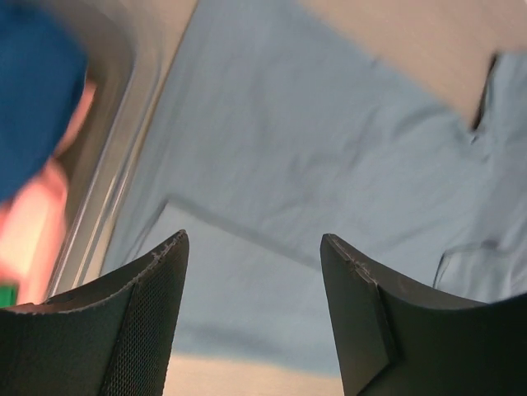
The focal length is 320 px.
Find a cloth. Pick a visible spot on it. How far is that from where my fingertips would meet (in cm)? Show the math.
Where the fingertips would meet: at (257, 239), depth ≈ 14.9 cm
Cloth: at (288, 138), depth ≈ 32.0 cm
Ahead = object depth − fingertip depth = 32.0 − 14.9 = 17.1 cm
Right of the fingertips ≈ 2.7 cm
Down from the fingertips ≈ -7.9 cm
Distance = √(ahead² + right² + down²) = √(17.1² + 2.7² + (-7.9)²) = 19.0 cm
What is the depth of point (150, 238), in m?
0.29
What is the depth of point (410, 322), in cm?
6.3
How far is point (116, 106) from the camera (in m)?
0.26
